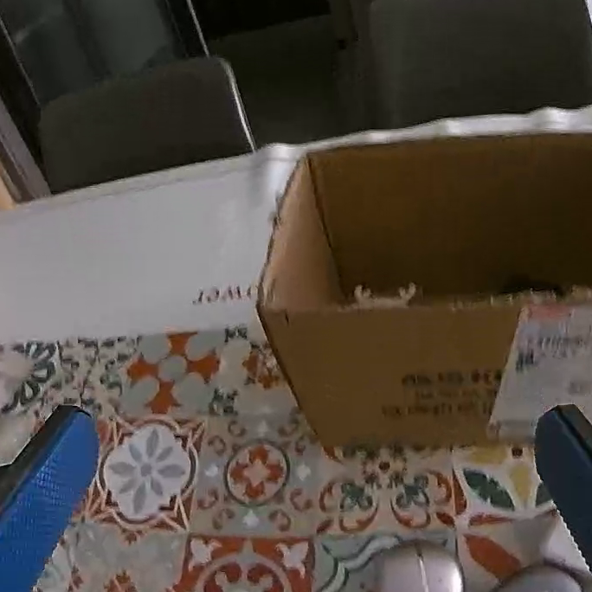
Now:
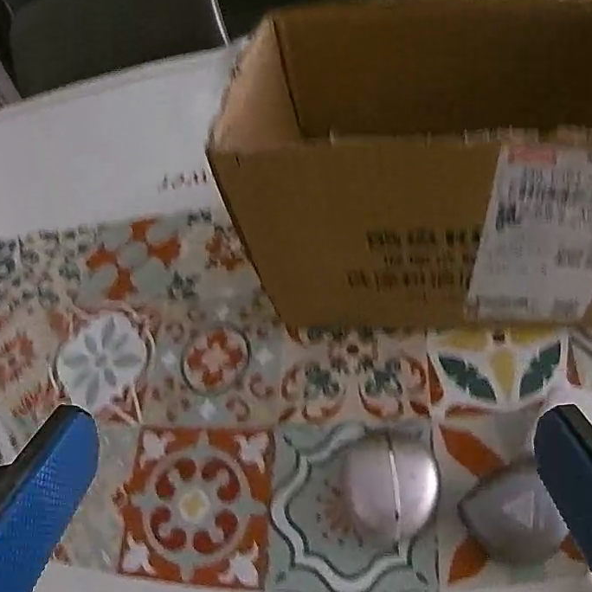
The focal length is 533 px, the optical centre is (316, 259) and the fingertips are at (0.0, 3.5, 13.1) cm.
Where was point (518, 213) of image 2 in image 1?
[536, 357]
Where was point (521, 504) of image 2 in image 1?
out of view
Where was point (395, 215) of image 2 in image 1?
[427, 362]
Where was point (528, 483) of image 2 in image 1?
[542, 583]
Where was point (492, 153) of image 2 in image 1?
[514, 314]
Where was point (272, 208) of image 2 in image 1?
[315, 356]
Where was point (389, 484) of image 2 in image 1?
[418, 584]
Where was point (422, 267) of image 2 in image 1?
[450, 399]
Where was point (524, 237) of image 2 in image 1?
[540, 375]
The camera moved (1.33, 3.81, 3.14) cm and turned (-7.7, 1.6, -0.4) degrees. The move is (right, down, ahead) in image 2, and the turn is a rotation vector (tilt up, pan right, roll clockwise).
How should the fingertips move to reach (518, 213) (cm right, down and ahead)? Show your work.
Match in image 1: (536, 357)
Lens distortion: too large to triangulate
Depth ≈ 23.2 cm
Right of the camera ≈ 9.3 cm
Down from the camera ≈ -2.1 cm
Offset = (right, down, depth) - fingertips = (9.3, -2.1, 23.2) - (0.0, 3.5, 13.1) = (9.3, -5.6, 10.1) cm
Between the fingers? no
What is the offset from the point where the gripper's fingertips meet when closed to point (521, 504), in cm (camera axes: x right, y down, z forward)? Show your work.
Match in image 1: out of view, so can't triangulate
Depth ≈ 22.9 cm
Right of the camera ≈ 10.1 cm
Down from the camera ≈ 12.1 cm
Offset = (right, down, depth) - fingertips = (10.1, 12.1, 22.9) - (0.0, 3.5, 13.1) = (10.1, 8.6, 9.8) cm
Between the fingers? no
